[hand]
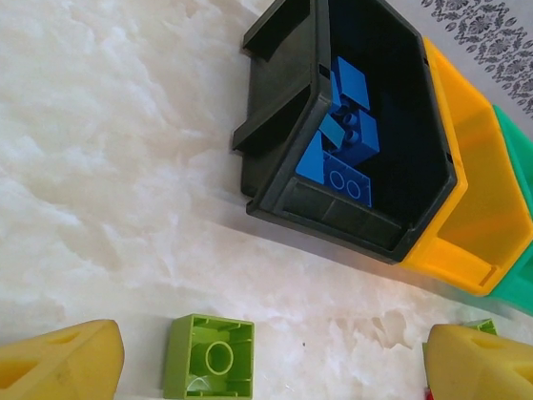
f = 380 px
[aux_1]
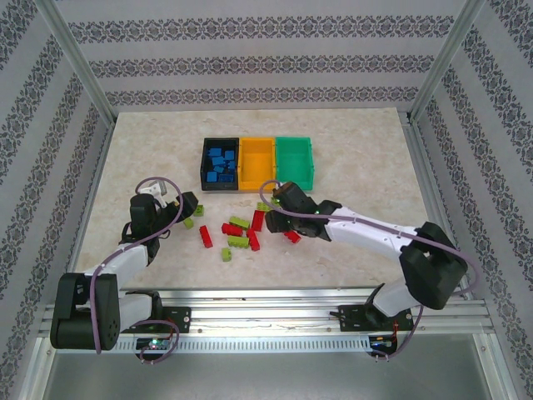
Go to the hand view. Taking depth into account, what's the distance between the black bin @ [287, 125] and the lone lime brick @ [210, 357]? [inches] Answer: Around 4.6 inches.
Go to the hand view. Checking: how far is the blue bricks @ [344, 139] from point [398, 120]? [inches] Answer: Around 1.7 inches.
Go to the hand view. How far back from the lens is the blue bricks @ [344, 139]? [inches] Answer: Around 10.6 inches.
